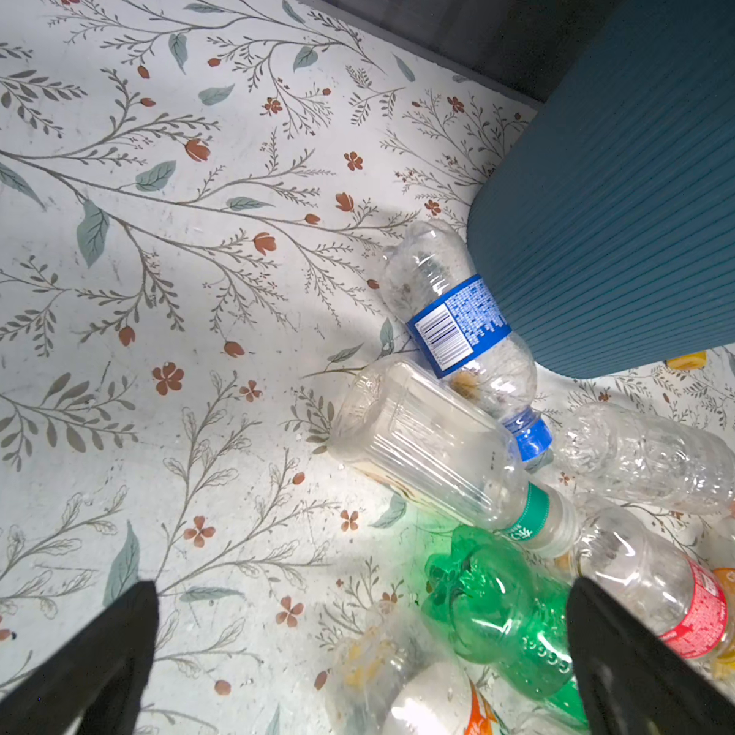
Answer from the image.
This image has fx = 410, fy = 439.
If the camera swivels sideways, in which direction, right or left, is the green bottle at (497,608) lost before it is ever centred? left
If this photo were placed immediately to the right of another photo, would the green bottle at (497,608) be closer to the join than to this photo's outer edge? no
